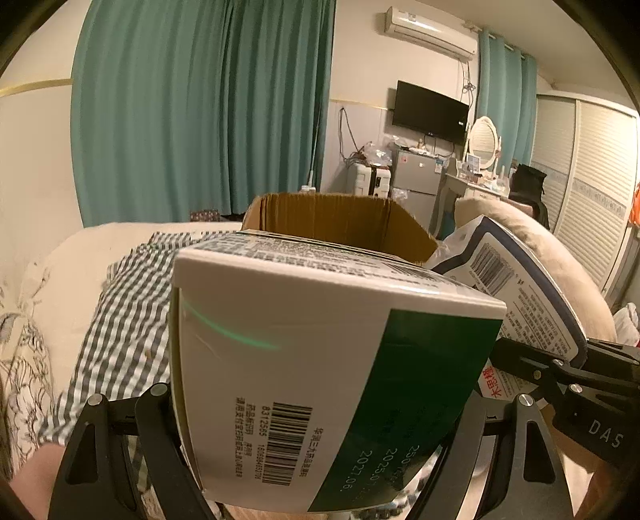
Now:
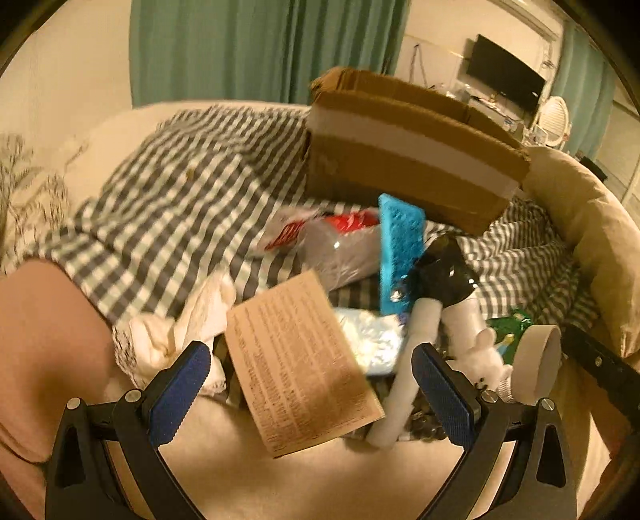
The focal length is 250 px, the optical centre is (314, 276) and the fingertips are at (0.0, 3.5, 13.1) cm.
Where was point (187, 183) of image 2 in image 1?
[147, 361]
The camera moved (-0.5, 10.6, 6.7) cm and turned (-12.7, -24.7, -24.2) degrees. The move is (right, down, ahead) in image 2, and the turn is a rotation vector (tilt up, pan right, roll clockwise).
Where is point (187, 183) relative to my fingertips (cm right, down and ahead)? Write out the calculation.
In image 1: (147, 361)
Lens distortion: too large to triangulate
Estimated depth ≈ 22.6 cm
Right of the camera ≈ -13.5 cm
Down from the camera ≈ -9.9 cm
Offset = (right, down, depth) - fingertips = (-13.5, -9.9, 22.6) - (0.0, 3.5, 13.1) = (-13.5, -13.4, 9.5) cm
Between the fingers? no
